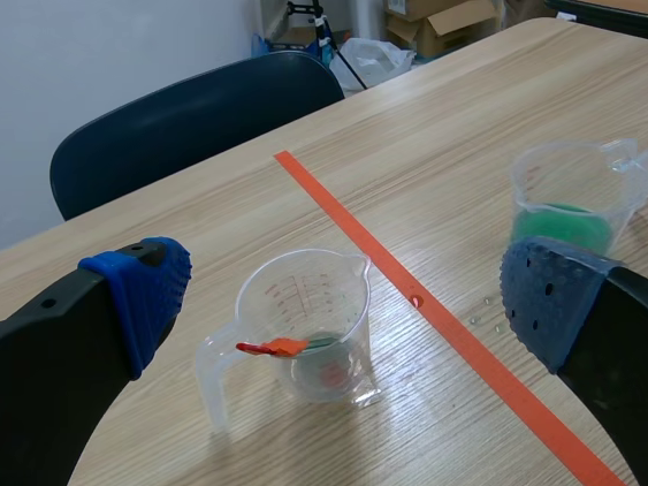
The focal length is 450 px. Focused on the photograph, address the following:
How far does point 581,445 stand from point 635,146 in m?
0.240

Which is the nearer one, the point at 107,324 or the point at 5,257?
the point at 107,324

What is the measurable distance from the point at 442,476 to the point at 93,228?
1.581ft

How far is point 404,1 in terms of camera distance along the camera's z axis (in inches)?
85.19

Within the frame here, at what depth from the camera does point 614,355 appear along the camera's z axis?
8.7 centimetres

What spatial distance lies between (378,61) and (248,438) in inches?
89.14

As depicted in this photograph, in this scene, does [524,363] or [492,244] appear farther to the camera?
[492,244]

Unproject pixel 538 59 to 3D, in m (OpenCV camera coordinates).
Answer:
(0.315, -0.271, 0.668)

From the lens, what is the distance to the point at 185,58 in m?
1.481

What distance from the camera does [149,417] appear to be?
356 millimetres

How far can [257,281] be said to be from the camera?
12.97 inches

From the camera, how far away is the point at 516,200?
1.180 feet

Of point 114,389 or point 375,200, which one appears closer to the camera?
point 114,389

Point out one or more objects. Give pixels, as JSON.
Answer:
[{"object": "clear plastic measuring cup", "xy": [329, 312]}]

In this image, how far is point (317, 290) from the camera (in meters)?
0.353

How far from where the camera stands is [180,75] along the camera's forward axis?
4.700 ft

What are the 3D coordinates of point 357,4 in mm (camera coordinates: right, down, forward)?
(168, -1213, 2276)

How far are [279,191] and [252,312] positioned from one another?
0.247m
